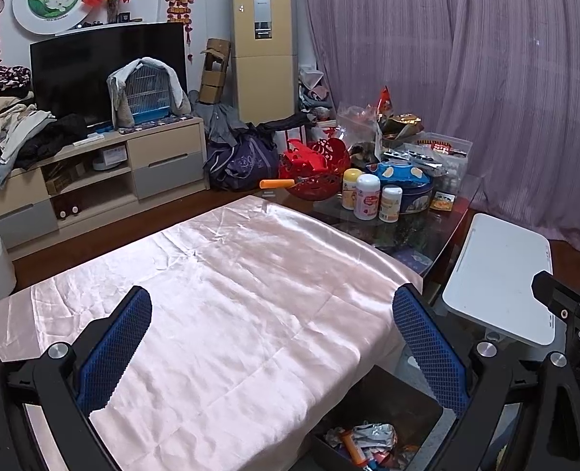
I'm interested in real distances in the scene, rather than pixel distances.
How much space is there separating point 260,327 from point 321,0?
90.04 inches

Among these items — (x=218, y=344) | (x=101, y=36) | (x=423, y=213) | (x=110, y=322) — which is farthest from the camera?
(x=101, y=36)

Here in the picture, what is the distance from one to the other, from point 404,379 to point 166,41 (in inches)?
87.29

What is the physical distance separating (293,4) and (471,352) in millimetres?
2287

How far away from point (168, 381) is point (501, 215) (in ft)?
5.984

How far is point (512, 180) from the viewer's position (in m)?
1.345

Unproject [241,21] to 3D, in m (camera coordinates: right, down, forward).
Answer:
(-0.323, -1.474, 1.649)

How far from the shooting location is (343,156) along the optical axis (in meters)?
0.739

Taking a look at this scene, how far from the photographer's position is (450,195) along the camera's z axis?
82.8cm

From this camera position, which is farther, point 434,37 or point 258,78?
point 258,78

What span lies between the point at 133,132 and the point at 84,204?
1.700ft

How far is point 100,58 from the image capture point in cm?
131.6

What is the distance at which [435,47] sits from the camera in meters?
1.383

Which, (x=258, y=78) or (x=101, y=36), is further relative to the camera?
(x=258, y=78)

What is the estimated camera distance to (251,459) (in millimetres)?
265

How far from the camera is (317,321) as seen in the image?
0.448 metres

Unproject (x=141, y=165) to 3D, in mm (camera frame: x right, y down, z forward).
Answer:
(-822, -376, 1475)

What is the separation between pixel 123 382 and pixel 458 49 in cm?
194.2

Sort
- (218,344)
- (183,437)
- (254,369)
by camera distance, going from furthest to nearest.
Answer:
(218,344), (254,369), (183,437)

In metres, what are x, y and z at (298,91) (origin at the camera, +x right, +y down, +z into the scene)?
(0.077, -1.079, 2.050)

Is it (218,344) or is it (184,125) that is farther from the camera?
(184,125)

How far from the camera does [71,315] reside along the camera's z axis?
413 mm

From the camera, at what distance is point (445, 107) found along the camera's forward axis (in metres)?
1.469
